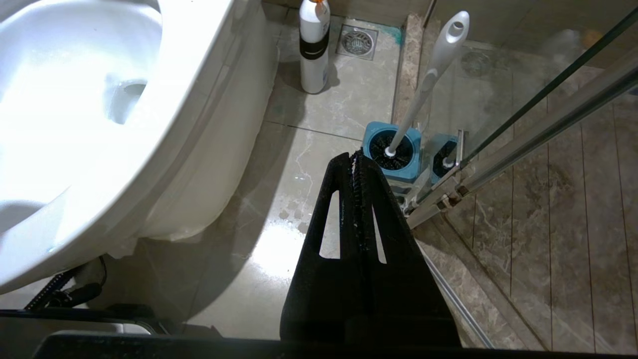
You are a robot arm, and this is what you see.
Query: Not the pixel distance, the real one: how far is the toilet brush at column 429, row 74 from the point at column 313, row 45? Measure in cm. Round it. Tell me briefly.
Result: 34cm or so.
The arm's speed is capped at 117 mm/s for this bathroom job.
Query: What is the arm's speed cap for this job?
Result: 117 mm/s
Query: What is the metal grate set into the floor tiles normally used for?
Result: Draining water away
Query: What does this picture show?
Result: A black gripper is pointed down at a tiled bathroom floor, with a white toilet, a bottle, a brush in a blue holder and a glass partition around it.
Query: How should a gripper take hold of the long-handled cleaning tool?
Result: Grip it firmly by its long pale handle and lift it straight out along its tilt, keeping clear of the glass.
